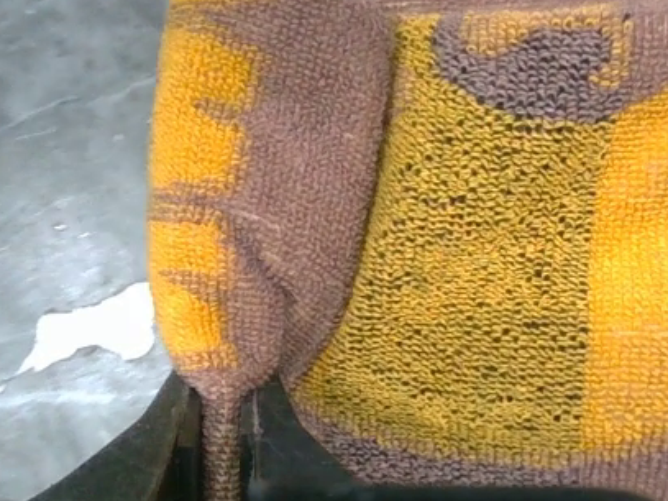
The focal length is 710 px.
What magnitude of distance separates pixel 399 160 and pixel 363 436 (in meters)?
0.05

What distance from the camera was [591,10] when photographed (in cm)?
13.8

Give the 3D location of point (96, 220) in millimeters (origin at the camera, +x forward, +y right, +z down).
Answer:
(163, -56, -7)

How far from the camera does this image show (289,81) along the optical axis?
0.426 ft

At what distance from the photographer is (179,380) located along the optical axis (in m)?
0.12

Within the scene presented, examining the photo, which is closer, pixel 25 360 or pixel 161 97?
pixel 161 97

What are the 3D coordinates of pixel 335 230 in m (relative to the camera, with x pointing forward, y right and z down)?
(0.133, 0.000, -0.004)

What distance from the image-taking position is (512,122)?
0.14 m

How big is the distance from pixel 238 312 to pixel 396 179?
0.134ft

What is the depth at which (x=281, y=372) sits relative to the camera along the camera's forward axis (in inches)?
5.25

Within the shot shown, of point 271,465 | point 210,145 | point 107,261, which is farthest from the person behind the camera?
point 107,261

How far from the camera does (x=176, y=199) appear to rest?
0.412 ft

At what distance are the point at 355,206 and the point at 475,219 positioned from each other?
0.02 meters

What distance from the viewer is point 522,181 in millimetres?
138

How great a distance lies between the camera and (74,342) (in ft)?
0.53

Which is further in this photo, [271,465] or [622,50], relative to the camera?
[622,50]

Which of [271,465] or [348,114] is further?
[348,114]

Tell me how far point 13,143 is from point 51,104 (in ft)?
0.04

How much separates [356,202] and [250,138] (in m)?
0.02

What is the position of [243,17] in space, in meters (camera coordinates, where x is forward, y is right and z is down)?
(0.128, -0.016, -0.041)

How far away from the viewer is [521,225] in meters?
0.14

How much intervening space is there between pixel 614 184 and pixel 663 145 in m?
0.01

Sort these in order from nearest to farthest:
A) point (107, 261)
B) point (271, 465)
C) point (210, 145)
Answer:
point (271, 465)
point (210, 145)
point (107, 261)
